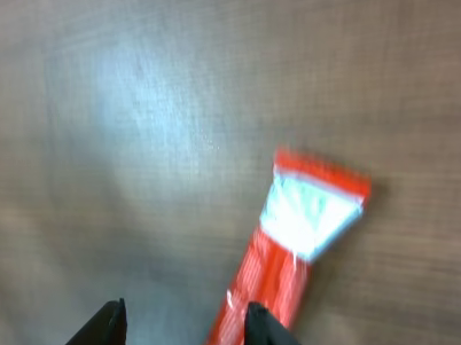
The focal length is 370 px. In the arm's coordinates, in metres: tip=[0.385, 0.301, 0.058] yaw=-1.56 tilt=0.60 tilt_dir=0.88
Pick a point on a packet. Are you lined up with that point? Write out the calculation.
Packet: pixel (294, 252)
Spot straight below the gripper: (253, 263)
Gap right in the picture ~ 0.015 m
Gap up in the picture ~ 0.006 m
Picture right, in the arm's axes = (cos(yaw), sin(yaw)) = (cos(-1.56), sin(-1.56)) = (0.011, -1.000)
Picture up, in the arm's axes = (-sin(yaw), cos(yaw)) = (1.000, 0.011)
Move = gap right * picture right + gap up * picture up = 0.015 * (0.011, -1.000) + 0.006 * (1.000, 0.011) = (0.006, -0.015) m
Goal = tip + move = (0.385, 0.301) + (0.006, -0.015) = (0.391, 0.286) m
Length of the move = sqrt(0.006**2 + (-0.015)**2) = 0.016 m
Lined up (within 0.02 m)? 0.016 < 0.02, so yes
